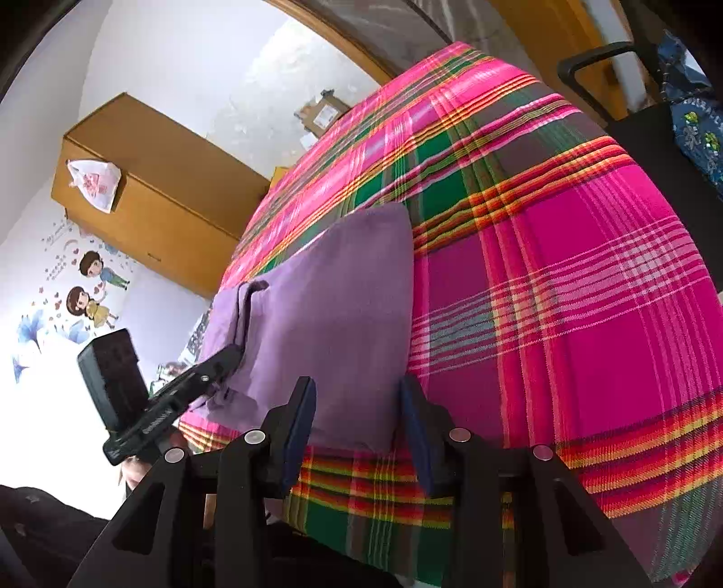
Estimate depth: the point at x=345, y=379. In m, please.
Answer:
0.139
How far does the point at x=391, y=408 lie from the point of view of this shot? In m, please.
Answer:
0.123
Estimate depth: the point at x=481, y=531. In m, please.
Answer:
0.042
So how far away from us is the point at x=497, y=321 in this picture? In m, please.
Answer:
0.109
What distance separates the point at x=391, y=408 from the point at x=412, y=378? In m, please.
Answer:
0.019
